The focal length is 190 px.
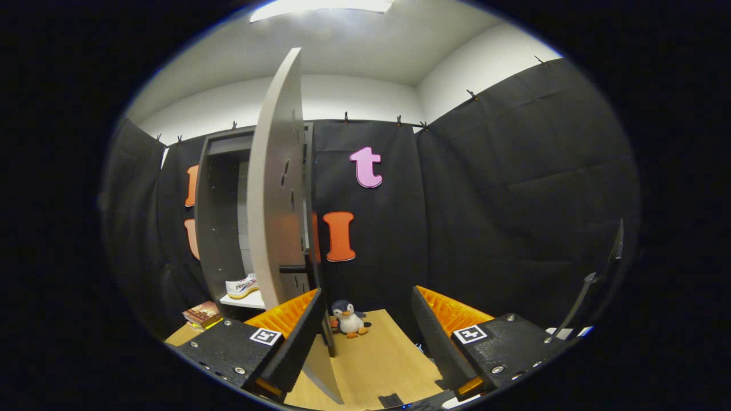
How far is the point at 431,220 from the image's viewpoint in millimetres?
1105

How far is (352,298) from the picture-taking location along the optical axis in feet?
3.288

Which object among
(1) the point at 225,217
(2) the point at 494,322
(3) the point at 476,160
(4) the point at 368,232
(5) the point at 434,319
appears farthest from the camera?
(4) the point at 368,232

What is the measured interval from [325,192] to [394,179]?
415mm

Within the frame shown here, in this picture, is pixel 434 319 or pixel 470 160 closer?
pixel 434 319

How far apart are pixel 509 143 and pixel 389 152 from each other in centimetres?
70.7

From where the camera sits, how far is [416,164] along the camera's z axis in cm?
111.9

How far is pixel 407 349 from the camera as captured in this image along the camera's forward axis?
0.555 metres

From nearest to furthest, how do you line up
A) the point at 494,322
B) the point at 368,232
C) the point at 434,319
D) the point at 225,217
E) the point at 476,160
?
the point at 494,322 → the point at 434,319 → the point at 225,217 → the point at 476,160 → the point at 368,232

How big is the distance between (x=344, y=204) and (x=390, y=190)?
0.279 metres

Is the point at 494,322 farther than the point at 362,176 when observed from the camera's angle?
No

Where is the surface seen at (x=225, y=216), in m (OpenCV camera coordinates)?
(-0.556, 0.014, 0.555)

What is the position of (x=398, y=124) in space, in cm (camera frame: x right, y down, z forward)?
(18.1, -68.1, 112.1)

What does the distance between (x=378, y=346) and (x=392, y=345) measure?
0.190 feet

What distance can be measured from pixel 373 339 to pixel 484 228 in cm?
77.0

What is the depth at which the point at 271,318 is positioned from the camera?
0.280 feet

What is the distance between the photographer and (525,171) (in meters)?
0.542

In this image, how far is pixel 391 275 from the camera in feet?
3.458

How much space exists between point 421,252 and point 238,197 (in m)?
1.047

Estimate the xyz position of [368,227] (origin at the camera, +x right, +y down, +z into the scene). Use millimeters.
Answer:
(-15, 94, 1050)

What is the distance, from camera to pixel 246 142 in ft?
1.468

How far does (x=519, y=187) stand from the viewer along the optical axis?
581mm
